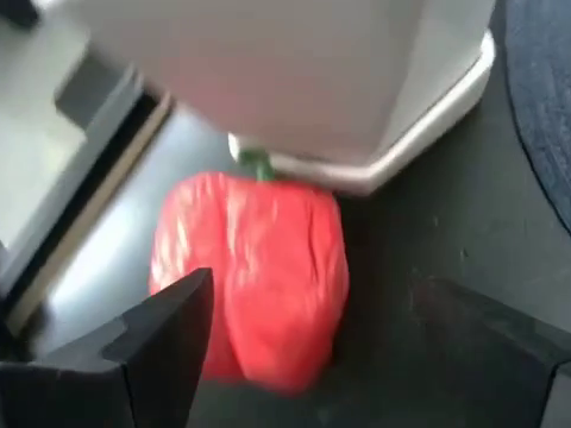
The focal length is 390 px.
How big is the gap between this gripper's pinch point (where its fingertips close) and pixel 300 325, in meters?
0.013

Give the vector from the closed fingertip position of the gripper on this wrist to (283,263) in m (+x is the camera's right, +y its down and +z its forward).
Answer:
(-0.009, -0.005, 0.007)

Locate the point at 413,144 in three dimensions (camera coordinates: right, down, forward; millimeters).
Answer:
(51, -28, 156)

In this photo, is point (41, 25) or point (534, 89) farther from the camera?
point (41, 25)

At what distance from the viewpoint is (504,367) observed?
2.72 inches

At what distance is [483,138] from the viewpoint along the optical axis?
162 millimetres

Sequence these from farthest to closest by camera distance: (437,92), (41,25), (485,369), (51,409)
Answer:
(41,25), (437,92), (485,369), (51,409)

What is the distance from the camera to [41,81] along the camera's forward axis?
186.4 cm

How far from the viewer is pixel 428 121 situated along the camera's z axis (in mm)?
151

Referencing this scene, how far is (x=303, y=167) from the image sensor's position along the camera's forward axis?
0.167 metres

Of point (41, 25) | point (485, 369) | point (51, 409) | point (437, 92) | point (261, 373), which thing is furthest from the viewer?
point (41, 25)

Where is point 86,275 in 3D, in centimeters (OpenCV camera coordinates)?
(-12.3, 3.8, 23.3)

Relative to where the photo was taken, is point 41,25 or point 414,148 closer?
point 414,148

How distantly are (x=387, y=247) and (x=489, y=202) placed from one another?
0.044 m

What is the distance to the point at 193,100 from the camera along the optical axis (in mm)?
113

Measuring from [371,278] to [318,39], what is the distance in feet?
0.348

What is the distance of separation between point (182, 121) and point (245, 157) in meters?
0.087

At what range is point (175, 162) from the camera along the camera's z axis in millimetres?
231

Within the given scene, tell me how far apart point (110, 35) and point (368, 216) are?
12.5 centimetres

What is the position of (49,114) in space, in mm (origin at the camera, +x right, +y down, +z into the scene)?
(-1098, -461, 1757)

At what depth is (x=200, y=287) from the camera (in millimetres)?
90

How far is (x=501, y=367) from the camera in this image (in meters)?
0.070

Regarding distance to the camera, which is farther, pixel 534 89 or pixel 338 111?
pixel 534 89

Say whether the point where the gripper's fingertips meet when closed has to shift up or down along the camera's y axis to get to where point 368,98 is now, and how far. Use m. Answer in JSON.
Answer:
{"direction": "up", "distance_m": 0.055}

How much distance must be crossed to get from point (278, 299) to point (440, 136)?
0.107m

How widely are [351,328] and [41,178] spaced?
73.27 inches

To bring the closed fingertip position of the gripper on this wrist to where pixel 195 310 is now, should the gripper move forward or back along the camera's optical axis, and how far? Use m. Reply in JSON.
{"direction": "back", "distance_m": 0.023}
